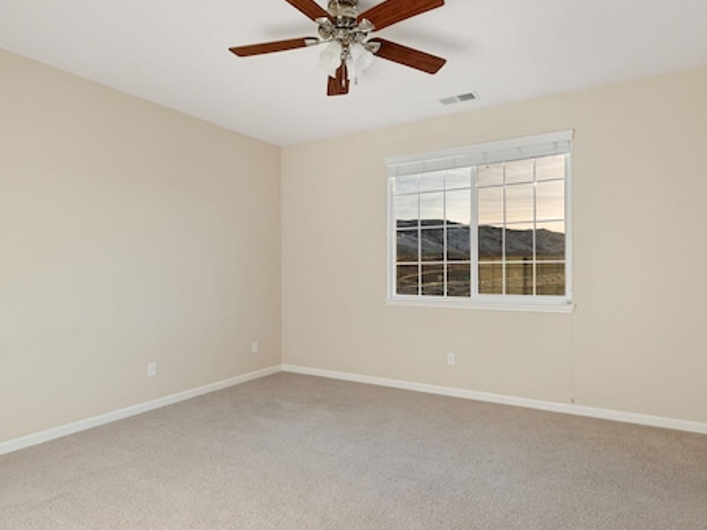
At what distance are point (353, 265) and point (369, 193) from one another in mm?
804

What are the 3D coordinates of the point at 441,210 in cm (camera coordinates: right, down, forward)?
(90, -55, 449)

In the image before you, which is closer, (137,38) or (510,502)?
(510,502)

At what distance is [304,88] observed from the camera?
12.2ft

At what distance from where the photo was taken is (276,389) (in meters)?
4.60

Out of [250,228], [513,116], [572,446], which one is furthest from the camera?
[250,228]

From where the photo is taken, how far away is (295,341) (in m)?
5.38

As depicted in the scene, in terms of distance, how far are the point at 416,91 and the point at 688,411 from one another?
130 inches

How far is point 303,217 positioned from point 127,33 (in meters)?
2.67

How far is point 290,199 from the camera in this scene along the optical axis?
5441 mm

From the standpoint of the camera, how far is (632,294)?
339cm

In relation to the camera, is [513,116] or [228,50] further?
[513,116]

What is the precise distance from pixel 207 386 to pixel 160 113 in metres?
2.64

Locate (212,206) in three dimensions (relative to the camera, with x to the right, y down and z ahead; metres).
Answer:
(-1.43, -0.60, 4.69)

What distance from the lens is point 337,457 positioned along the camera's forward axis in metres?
2.91

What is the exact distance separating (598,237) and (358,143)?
104 inches

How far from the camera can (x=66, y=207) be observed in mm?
3561

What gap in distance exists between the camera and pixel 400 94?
12.6 feet

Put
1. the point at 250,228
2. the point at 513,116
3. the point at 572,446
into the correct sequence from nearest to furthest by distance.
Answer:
1. the point at 572,446
2. the point at 513,116
3. the point at 250,228

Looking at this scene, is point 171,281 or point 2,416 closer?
point 2,416

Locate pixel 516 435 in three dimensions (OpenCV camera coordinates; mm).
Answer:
(1212, 1260, 3194)

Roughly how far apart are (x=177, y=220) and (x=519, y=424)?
3539mm

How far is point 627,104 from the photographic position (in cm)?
343
